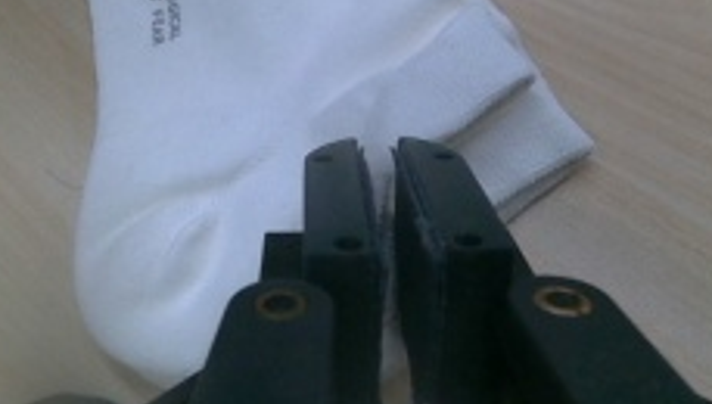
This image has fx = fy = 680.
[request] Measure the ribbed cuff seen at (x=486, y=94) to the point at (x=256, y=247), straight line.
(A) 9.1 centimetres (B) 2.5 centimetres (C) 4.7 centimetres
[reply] C
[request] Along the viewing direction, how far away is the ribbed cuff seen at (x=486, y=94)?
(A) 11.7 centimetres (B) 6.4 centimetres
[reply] A
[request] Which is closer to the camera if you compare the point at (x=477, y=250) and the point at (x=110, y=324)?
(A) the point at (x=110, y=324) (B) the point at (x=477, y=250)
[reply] B
